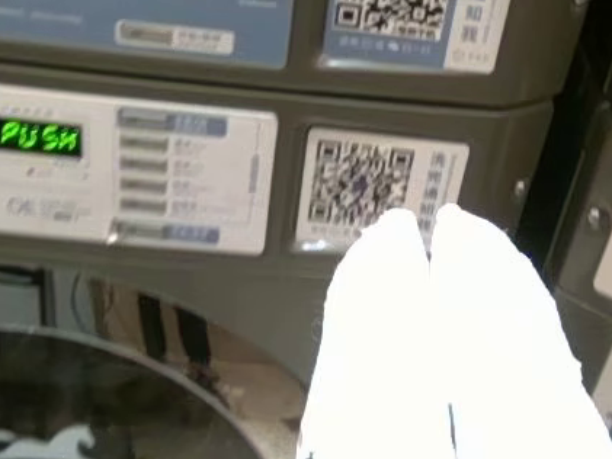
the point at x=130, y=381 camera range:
72.2 cm
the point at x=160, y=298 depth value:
65.1 cm
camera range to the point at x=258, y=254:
62.8 cm
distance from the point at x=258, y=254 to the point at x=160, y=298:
7.7 cm
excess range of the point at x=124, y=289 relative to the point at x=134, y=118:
8.9 cm
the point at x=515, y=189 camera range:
62.8 cm
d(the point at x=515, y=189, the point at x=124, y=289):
27.4 cm
